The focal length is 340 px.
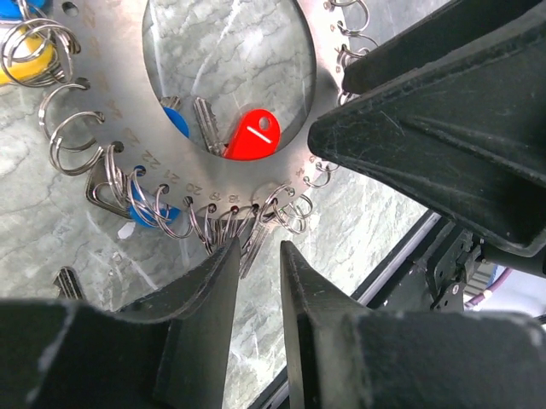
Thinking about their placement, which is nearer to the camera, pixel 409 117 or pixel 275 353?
pixel 409 117

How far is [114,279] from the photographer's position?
0.446 ft

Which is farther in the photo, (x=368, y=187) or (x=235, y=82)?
(x=368, y=187)

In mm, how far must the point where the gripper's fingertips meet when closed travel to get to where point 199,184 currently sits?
38

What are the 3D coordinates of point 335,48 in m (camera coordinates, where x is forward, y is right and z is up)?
(0.181, 0.035, 0.087)

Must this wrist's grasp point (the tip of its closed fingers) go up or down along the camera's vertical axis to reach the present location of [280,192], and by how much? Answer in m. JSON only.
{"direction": "up", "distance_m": 0.025}

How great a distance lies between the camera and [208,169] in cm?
14.4

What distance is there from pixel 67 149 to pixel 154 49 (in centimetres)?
5.0

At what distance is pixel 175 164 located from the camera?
135 mm

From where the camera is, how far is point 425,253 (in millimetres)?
293

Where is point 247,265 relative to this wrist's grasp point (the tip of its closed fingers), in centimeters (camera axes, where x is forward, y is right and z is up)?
(2.6, -0.7, -1.3)

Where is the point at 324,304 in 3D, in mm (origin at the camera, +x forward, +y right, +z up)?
(78, 12, -23)

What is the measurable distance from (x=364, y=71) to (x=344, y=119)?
0.235ft

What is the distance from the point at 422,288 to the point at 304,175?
0.193 meters

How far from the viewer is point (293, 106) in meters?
0.175

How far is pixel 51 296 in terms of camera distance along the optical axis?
0.403 ft

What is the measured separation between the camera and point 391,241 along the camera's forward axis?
0.257 m

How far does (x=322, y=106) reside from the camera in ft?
0.599

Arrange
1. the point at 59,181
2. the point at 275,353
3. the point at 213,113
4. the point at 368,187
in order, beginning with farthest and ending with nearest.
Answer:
1. the point at 368,187
2. the point at 275,353
3. the point at 213,113
4. the point at 59,181

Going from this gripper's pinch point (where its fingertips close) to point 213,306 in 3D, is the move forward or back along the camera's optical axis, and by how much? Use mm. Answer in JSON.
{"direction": "back", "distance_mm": 54}

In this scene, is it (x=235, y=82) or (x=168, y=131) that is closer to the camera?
(x=168, y=131)

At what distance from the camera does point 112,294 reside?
0.136 metres

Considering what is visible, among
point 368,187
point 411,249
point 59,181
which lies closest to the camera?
point 59,181

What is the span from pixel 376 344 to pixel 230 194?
0.412 ft

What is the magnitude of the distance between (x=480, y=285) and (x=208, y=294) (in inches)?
16.09

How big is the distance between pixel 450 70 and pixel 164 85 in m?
0.102

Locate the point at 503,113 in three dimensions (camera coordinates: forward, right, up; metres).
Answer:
(0.092, 0.064, 0.026)
